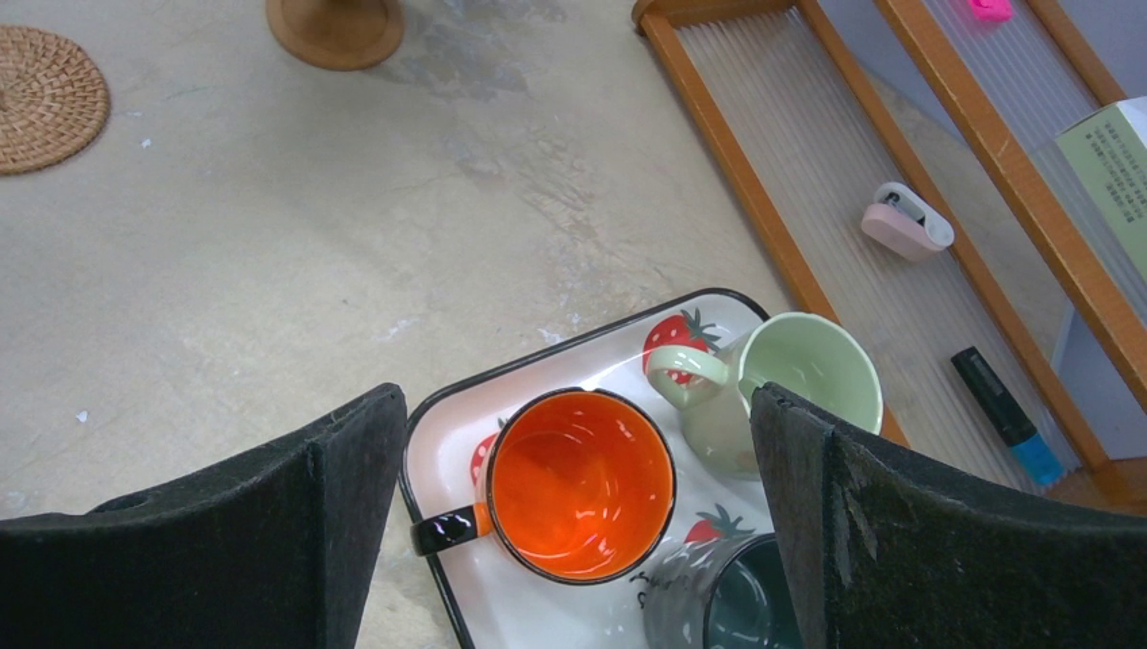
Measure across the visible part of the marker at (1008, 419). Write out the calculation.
Physical span ≈ 10.6 cm
Edges: (960, 352), (1052, 481)
Span in the image = sqrt((1052 - 960)^2 + (481 - 352)^2) = 158 px
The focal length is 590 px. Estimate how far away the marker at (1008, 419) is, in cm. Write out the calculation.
Depth = focal length * physical span / span in the image = 590 * 10.6 / 158 = 39.6 cm
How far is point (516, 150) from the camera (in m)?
0.417
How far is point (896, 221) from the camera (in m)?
0.442
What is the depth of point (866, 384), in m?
0.324
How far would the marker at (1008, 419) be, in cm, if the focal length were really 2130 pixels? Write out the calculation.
Depth = focal length * physical span / span in the image = 2130 * 10.6 / 158 = 142.9 cm
